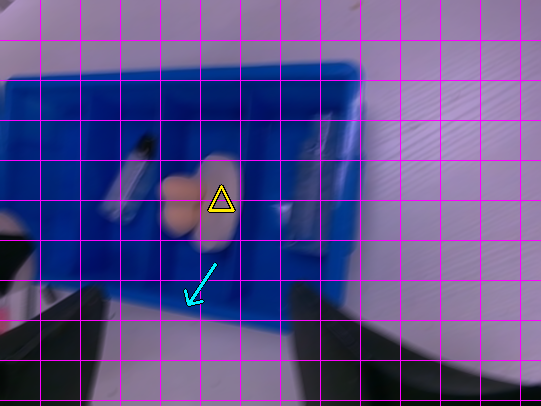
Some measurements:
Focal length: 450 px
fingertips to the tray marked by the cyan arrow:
216 millimetres
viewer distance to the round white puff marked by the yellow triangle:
371 millimetres
